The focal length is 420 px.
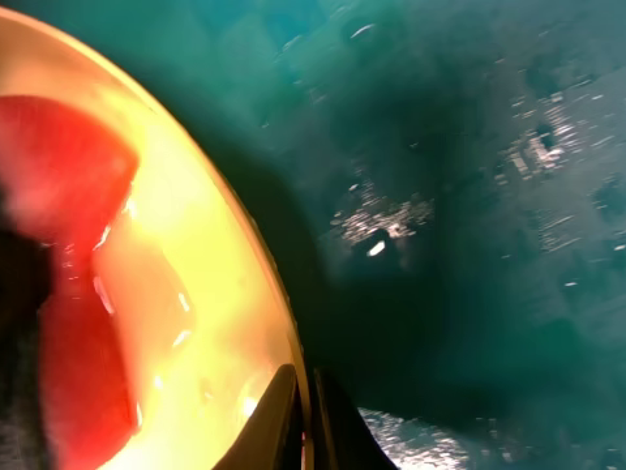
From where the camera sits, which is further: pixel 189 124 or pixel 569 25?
pixel 189 124

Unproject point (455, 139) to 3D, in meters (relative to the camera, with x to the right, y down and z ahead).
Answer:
(0.028, -0.019, 0.084)

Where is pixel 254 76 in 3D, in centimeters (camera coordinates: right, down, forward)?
(-1.3, -3.5, 9.3)

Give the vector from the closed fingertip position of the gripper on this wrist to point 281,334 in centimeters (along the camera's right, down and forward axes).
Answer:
(-0.5, -1.2, 0.0)

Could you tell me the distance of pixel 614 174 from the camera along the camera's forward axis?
0.08 m

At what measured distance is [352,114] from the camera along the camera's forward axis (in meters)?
0.09

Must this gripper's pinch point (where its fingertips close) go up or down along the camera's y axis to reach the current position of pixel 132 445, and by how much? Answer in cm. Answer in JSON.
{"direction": "down", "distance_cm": 2.1}

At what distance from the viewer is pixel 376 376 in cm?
9.5

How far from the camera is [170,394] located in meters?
0.10

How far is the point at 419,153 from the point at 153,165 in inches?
2.40

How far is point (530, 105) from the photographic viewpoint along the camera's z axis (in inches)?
3.13

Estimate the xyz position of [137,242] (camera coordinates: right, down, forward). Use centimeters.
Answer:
(-4.3, 0.2, 10.2)

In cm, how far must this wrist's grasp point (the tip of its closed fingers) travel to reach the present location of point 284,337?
1.2

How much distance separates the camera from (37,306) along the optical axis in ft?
0.33

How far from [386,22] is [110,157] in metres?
0.07

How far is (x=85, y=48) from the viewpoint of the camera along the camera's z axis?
100 millimetres

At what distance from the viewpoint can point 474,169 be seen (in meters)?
0.08

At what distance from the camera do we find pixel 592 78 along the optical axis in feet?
0.25

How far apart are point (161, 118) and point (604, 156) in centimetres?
9.2

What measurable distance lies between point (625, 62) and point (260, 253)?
7.8cm

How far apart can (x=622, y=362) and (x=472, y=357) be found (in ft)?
0.09

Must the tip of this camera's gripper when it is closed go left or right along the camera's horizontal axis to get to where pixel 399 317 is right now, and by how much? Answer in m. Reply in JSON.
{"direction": "right", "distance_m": 0.021}
